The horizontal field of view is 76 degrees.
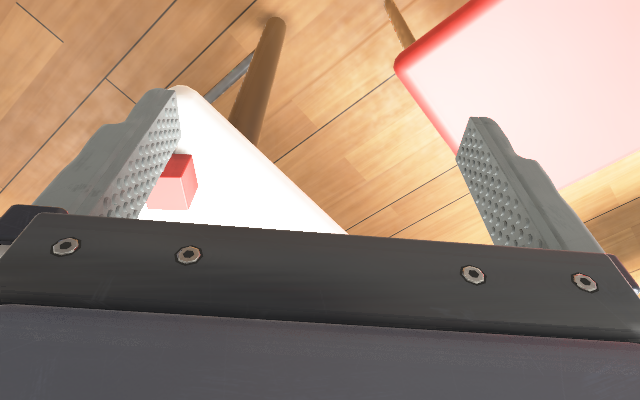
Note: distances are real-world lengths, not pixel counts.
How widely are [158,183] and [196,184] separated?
5.4 centimetres

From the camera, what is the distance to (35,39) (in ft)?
3.690

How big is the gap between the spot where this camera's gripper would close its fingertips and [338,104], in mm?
1104

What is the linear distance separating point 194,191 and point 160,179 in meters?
0.050

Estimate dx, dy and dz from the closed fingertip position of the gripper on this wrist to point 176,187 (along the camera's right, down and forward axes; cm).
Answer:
(-15.0, 1.6, 26.6)

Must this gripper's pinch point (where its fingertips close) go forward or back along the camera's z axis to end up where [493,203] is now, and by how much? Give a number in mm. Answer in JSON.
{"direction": "back", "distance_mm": 28}

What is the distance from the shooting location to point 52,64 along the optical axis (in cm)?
116.7

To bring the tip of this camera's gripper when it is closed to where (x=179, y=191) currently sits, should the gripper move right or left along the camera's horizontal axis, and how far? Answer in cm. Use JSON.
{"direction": "left", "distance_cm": 14.7}

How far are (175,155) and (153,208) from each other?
0.203 ft

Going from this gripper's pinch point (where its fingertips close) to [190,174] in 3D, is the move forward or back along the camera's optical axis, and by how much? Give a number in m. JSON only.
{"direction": "forward", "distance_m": 0.288}

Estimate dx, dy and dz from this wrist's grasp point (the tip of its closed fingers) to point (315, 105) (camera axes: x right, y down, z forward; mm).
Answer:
(-15, -254, 1075)

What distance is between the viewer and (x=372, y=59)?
1150 mm

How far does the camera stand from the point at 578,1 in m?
0.613

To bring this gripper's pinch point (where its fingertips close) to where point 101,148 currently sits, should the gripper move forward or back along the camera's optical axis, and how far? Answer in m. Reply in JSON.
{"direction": "back", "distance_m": 0.045}

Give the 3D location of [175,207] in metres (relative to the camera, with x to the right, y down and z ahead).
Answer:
(-0.155, 0.008, 0.444)

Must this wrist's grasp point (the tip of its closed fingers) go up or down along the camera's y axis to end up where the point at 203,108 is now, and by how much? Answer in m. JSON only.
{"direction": "up", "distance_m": 0.070}

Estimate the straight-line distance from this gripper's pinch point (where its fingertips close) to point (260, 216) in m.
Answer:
0.359

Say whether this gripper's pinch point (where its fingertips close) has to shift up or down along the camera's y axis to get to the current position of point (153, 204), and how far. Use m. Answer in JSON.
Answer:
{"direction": "down", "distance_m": 0.034}

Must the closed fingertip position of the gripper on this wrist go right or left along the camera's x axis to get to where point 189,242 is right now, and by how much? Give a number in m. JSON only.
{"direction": "left", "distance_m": 0.024}

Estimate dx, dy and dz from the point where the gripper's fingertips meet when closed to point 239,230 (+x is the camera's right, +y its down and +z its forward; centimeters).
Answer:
(-1.6, 3.5, -8.4)
